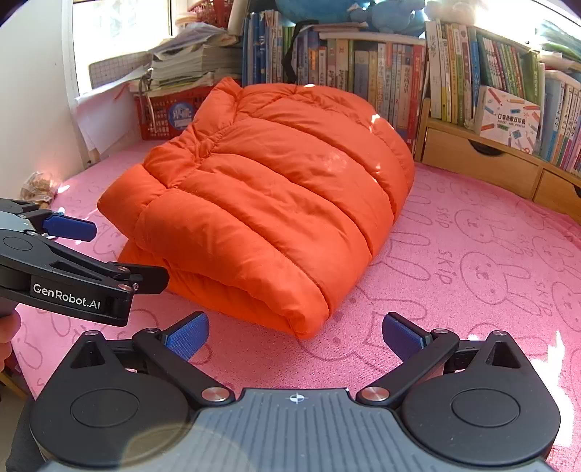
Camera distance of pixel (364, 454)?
It's 3.8 cm away.

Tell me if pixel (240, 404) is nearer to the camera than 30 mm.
No.

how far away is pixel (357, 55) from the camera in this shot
I'd estimate 40.4 cm.

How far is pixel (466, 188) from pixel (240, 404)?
It comes to 46.0 cm.

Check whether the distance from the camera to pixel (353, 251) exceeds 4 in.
Yes.

